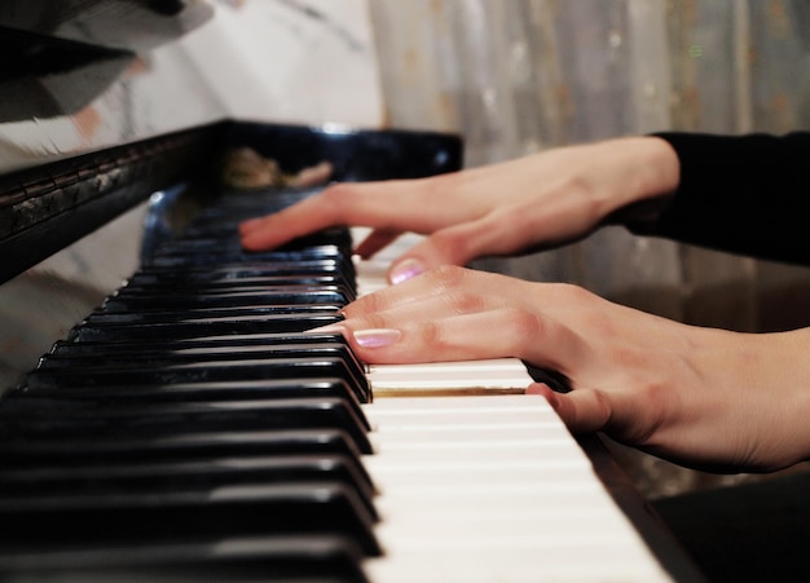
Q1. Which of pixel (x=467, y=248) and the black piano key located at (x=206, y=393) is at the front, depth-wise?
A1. the black piano key located at (x=206, y=393)

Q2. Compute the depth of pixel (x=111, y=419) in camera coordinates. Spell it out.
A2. three hundred thirty-nine millimetres

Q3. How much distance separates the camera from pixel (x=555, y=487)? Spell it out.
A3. three hundred twenty-six millimetres

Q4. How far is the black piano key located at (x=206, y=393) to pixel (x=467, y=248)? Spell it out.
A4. one hundred sixty-eight millimetres

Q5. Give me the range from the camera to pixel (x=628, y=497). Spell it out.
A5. three hundred twenty-eight millimetres

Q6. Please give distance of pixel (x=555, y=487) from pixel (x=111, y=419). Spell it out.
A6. one hundred fourteen millimetres

